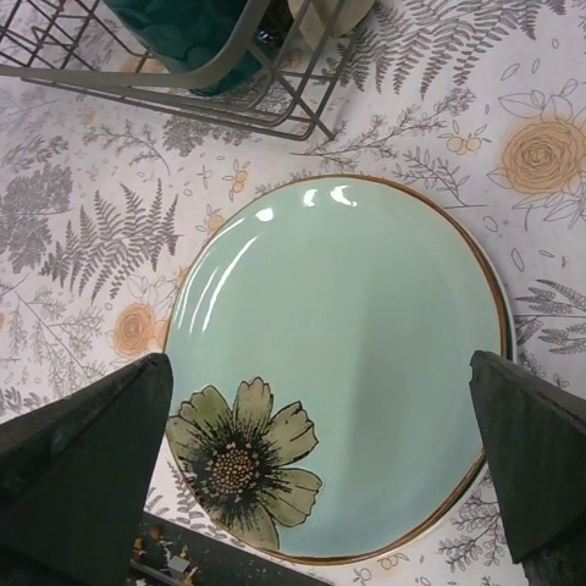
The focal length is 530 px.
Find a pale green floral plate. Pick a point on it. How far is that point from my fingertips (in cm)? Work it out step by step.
Where the fingertips would meet: at (319, 364), depth: about 14.9 cm
Pale green floral plate: at (341, 302), depth: about 29.3 cm
Ahead = object depth - fingertip depth = 29.3 - 14.9 = 14.4 cm
Right of the fingertips: about 1.1 cm
Down from the fingertips: about -1.7 cm
Total distance = sqrt(ahead^2 + right^2 + down^2) = sqrt(14.4^2 + 1.1^2 + (-1.7)^2) = 14.5 cm
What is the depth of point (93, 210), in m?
0.44
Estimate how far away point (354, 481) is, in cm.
25.9
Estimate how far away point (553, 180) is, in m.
0.27
